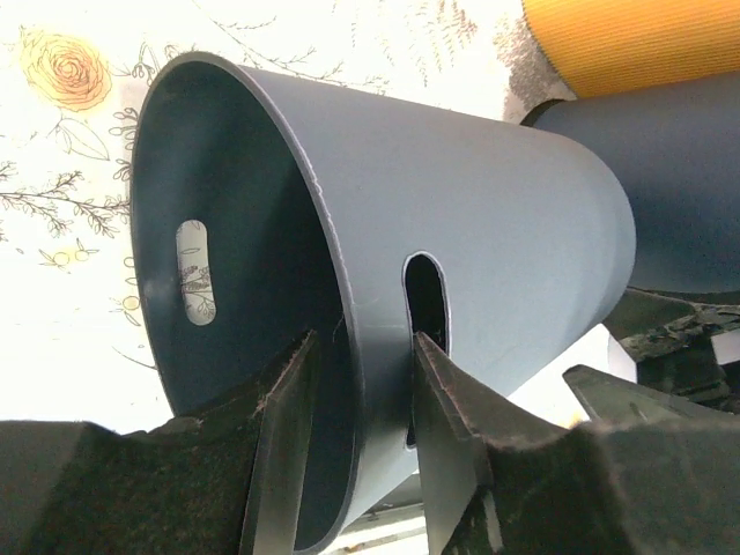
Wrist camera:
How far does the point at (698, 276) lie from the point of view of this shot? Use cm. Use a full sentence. The point at (698, 276) is at a depth of 31.7 cm.
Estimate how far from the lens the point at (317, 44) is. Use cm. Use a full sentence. Looking through the camera, the point at (317, 44) is about 29.7 cm away.
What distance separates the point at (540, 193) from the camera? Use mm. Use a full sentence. From the lens, the point at (540, 193) is about 190 mm away.
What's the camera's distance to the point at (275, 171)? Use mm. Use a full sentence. Seen from the camera, the point at (275, 171) lies at a depth of 241 mm.
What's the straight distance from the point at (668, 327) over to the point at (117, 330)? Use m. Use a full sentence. The point at (668, 327) and the point at (117, 330) sit about 0.345 m from each other.
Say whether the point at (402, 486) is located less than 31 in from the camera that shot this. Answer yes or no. yes
